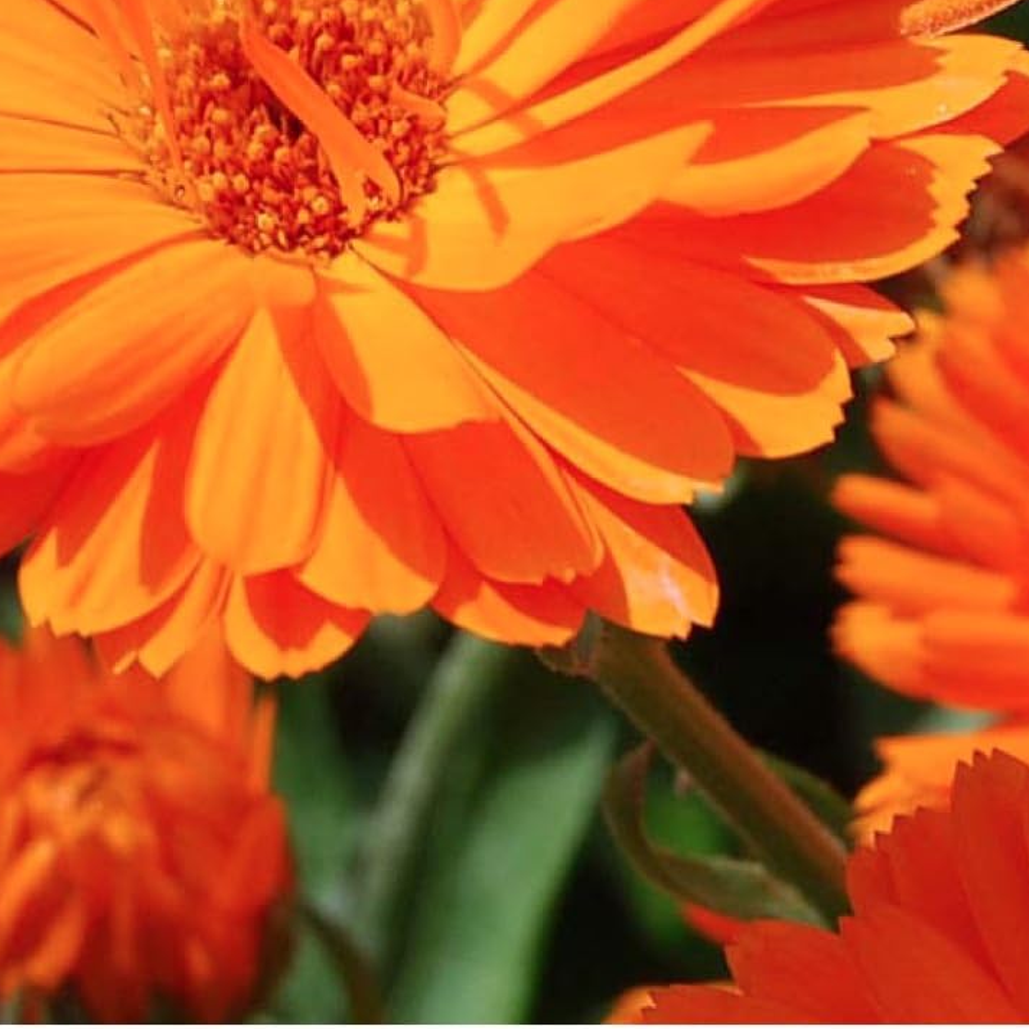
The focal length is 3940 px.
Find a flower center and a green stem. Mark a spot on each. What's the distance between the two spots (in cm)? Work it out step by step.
Flower center: pixel (296, 111), depth ≈ 16.7 cm
Green stem: pixel (715, 759), depth ≈ 15.8 cm
Offset in the image plane ≈ 3.1 cm
Depth offset = 16.7 − 15.8 = 0.9 cm
Straight-line distance = √(offset in the image plane² + depth offset²) = √(3.1² + 0.9²) = 3.2 cm
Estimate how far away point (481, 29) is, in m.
0.18
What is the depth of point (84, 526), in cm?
15.4
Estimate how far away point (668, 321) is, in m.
0.15
